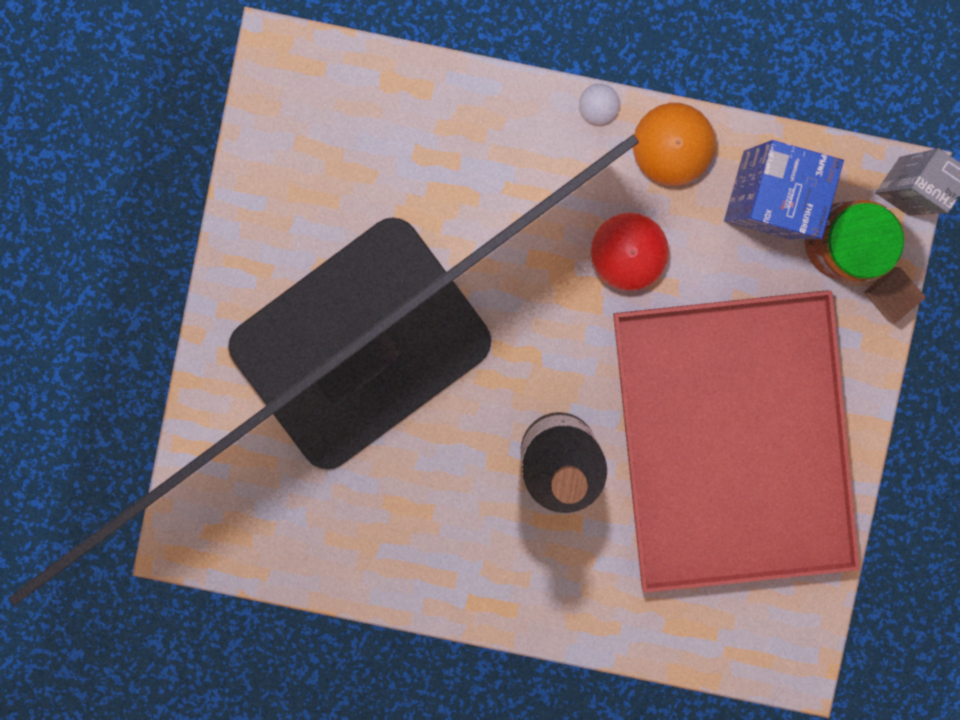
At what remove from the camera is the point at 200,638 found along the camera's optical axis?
2.925m

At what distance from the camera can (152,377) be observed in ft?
9.531

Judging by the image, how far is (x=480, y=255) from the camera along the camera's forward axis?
1583 millimetres

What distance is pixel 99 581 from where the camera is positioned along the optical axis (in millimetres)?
2922

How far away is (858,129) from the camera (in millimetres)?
2878

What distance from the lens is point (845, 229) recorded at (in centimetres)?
190.0

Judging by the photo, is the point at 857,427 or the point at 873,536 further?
the point at 873,536

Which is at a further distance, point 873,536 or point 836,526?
point 873,536

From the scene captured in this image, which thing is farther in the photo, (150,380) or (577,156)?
(150,380)

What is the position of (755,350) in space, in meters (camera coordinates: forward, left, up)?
(2.040, -0.270, 0.009)

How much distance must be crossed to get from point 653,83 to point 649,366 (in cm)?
92.4

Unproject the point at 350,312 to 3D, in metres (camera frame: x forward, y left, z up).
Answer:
(2.034, 0.126, 0.046)

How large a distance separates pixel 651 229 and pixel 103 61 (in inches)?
46.01

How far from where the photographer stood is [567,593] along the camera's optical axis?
2.058 metres

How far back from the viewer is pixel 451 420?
2.049m

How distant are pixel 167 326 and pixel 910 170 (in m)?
1.295

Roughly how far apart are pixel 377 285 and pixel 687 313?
30.4 cm

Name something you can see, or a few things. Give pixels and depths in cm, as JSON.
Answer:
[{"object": "tray", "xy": [736, 441], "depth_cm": 204.5}, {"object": "ball", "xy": [599, 104], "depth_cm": 199.1}]
